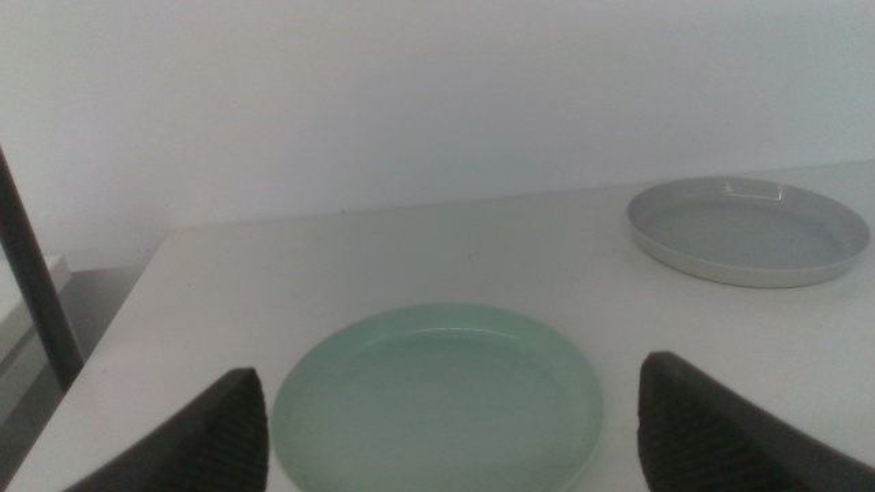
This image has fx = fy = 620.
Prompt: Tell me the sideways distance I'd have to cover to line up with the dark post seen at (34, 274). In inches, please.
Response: Left by 10.5 inches

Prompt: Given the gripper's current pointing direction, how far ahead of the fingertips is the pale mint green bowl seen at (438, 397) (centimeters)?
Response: Approx. 21.7 centimeters

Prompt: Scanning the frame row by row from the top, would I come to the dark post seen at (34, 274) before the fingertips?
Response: Yes

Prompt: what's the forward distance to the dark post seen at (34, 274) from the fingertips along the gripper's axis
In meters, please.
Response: Approx. 0.276 meters

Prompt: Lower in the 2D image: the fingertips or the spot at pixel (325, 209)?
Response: The fingertips

